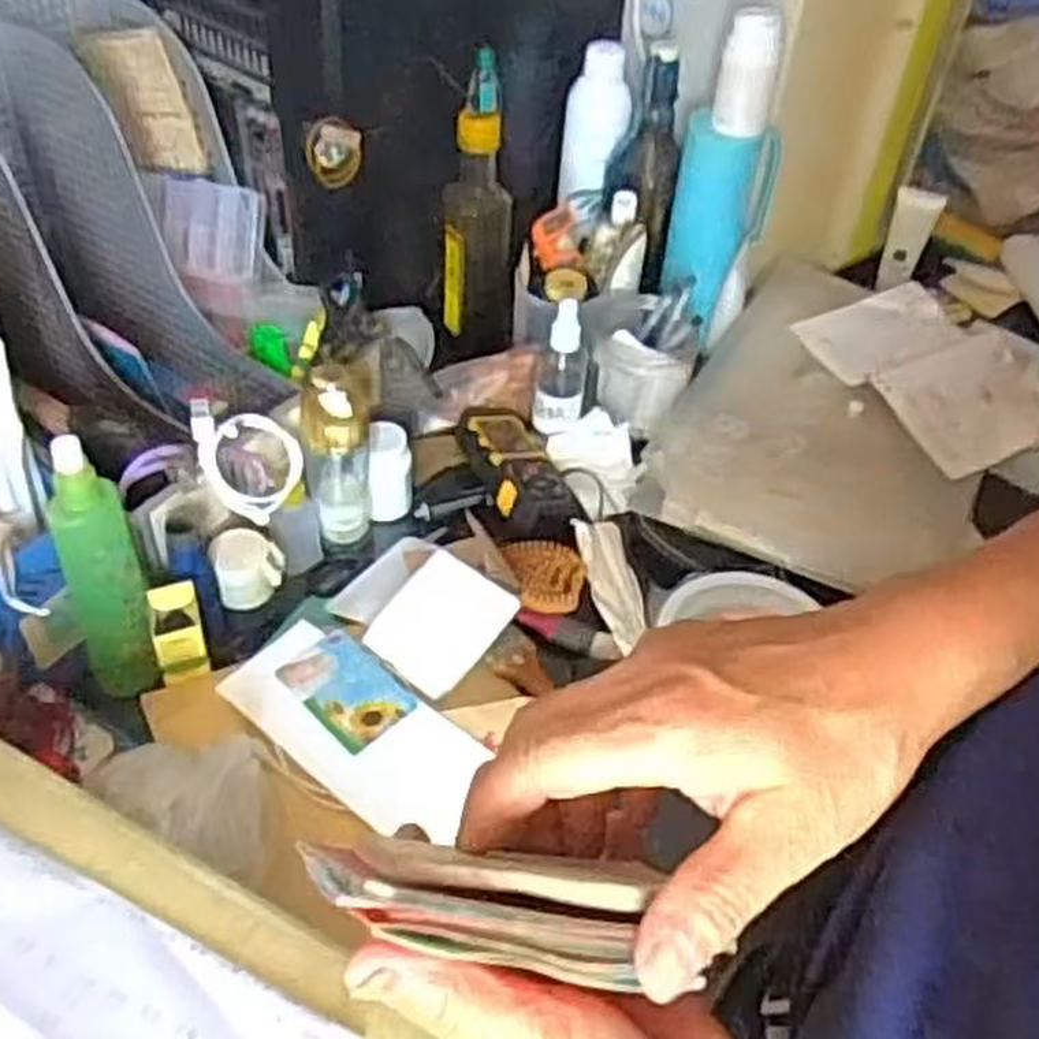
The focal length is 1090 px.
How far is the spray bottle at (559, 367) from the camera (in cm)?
86.0
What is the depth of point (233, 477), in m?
0.724
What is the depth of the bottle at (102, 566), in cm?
65.9
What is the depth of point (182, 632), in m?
0.686
